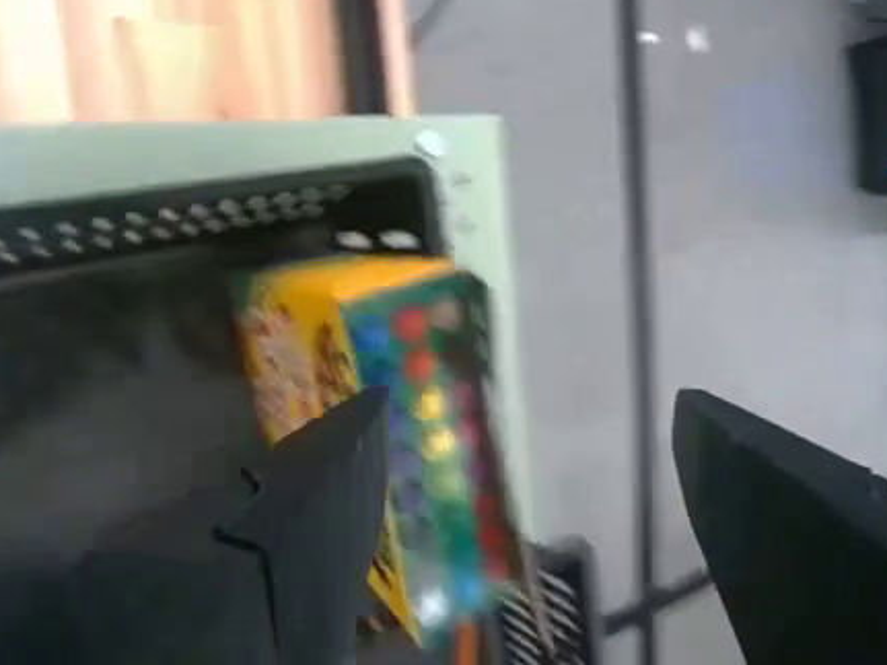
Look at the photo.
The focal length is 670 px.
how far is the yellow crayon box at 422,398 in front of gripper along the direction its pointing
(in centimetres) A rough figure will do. 2 cm.
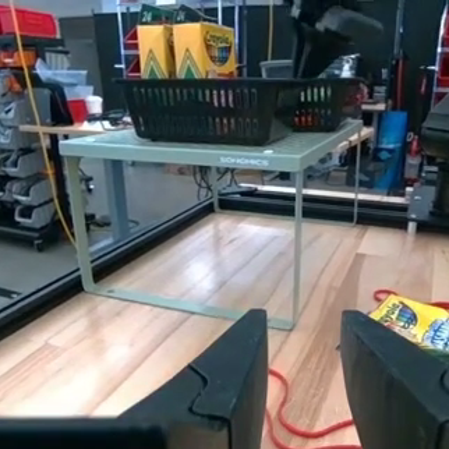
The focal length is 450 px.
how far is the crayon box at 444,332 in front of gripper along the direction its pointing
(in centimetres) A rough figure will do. 21 cm.
